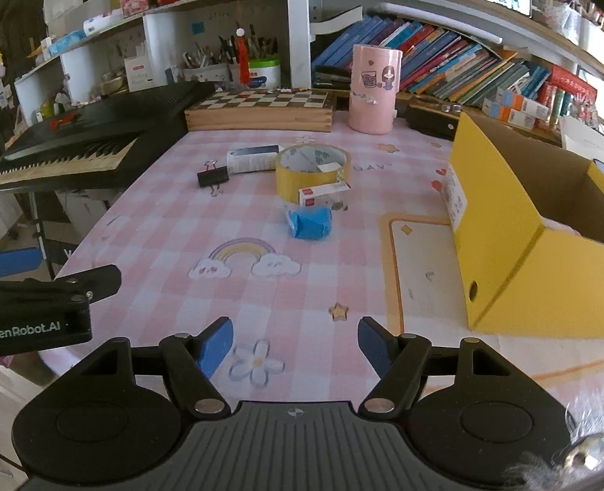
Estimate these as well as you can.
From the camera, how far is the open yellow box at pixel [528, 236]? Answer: It's roughly 0.141 meters from the lens.
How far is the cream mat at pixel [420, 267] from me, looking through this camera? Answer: The camera is 0.264 meters from the cream mat at pixel [420, 267].
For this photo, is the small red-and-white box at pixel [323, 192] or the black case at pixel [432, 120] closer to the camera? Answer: the small red-and-white box
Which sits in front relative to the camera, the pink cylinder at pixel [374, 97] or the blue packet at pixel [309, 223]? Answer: The blue packet is closer.
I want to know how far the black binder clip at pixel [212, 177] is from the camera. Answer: Maybe 0.362 meters.
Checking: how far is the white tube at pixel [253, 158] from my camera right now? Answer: Somewhere near 0.372 meters.
